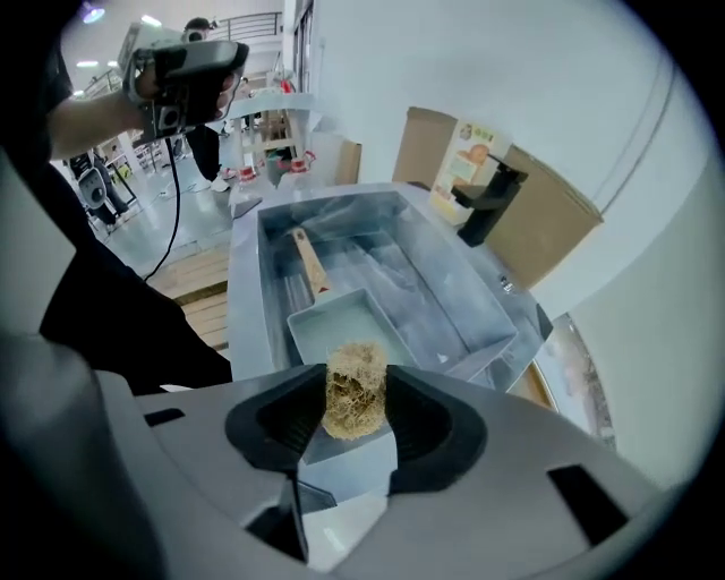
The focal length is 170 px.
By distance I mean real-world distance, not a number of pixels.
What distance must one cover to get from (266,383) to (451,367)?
1.137 feet

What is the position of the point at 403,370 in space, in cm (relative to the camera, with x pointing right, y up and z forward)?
(2.4, -4.7, 8.4)

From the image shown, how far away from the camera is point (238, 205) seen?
0.303 meters

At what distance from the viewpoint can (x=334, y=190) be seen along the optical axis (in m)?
0.363

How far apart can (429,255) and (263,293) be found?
33.6cm

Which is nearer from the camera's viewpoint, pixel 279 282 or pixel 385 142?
pixel 279 282

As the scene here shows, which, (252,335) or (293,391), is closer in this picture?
(293,391)

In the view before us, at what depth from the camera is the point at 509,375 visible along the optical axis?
175 millimetres

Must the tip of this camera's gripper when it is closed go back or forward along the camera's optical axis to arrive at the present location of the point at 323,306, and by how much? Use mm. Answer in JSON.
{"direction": "forward", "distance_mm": 196}

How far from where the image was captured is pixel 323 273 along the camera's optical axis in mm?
321

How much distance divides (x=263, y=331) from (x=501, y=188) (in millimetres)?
398

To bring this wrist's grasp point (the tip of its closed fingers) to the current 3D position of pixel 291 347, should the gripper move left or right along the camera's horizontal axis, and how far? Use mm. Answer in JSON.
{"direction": "left", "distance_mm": 108}

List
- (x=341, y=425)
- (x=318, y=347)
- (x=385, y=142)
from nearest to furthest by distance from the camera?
(x=341, y=425) → (x=318, y=347) → (x=385, y=142)

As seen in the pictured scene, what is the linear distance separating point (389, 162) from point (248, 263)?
0.684 m

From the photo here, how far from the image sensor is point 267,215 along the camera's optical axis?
32.0 centimetres

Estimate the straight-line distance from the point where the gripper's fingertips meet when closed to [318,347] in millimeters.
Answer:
198

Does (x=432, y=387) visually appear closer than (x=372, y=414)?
Yes

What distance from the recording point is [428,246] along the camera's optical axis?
1.187ft

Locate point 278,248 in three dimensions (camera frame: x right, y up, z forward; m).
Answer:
(-0.202, 0.087, 0.396)

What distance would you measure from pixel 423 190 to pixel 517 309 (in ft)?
1.217

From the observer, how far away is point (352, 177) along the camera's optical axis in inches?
35.98

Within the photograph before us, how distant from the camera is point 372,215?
43.9 centimetres

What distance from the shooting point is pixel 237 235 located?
0.256 metres

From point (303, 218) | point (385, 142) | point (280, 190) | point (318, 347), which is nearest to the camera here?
point (318, 347)

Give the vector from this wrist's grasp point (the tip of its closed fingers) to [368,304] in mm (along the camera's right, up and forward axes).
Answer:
(25, 12, 230)

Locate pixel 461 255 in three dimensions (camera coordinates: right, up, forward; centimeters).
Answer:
(19.1, 5.3, 29.0)

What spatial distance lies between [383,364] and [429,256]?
327mm
